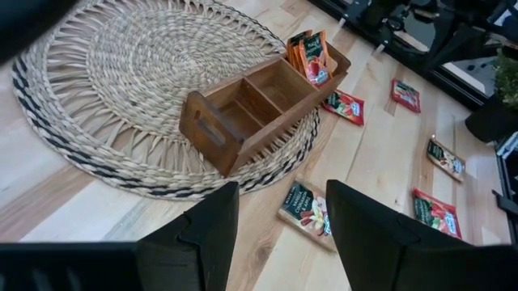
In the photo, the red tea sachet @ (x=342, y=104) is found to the right of the gripper.
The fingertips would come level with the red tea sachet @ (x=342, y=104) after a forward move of 13 inches.
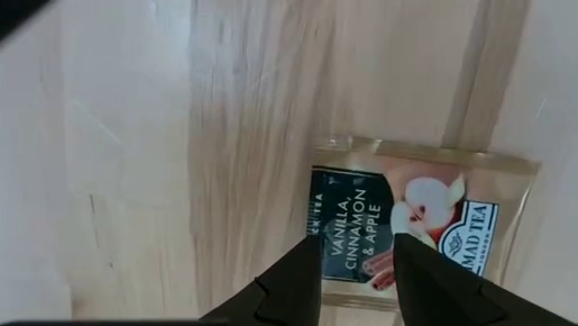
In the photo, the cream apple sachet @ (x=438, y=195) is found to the right of the gripper.
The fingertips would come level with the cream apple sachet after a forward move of 1 inch.
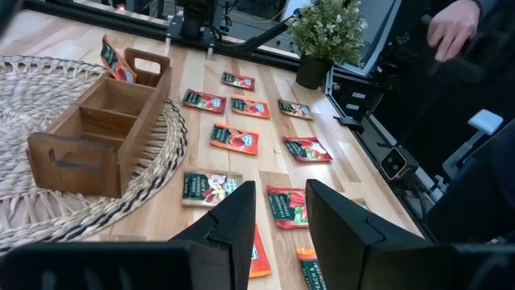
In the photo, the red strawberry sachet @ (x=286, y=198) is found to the right of the gripper.
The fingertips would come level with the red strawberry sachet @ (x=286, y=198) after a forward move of 8 inches.
